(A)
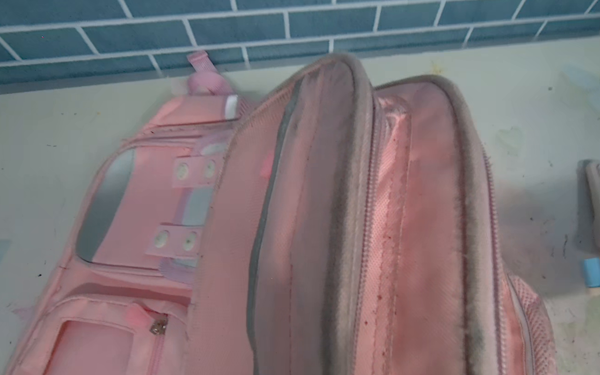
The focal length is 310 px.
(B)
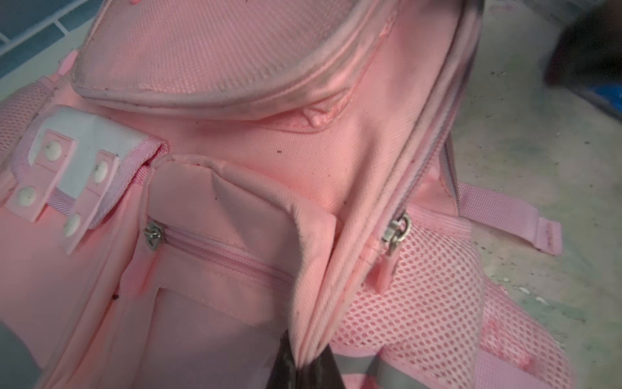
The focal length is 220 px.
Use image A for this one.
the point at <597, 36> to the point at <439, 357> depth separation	39.1 cm
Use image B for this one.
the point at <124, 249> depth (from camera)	12.6 cm
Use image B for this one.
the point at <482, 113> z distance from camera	21.9 cm
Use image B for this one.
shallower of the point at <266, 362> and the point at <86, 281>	the point at <266, 362>
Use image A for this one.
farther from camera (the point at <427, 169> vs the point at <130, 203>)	the point at <130, 203>
